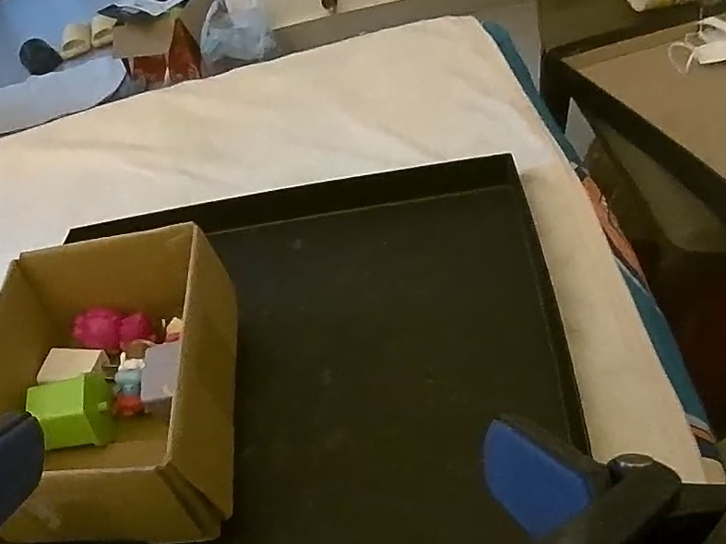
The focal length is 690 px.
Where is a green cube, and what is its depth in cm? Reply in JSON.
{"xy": [70, 411], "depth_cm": 42.2}
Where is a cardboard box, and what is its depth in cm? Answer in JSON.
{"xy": [162, 482], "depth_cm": 32.7}
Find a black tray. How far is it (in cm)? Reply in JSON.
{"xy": [398, 320], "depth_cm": 47.7}
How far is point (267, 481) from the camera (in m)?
0.413
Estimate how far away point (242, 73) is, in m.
0.780
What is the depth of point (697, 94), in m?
0.580
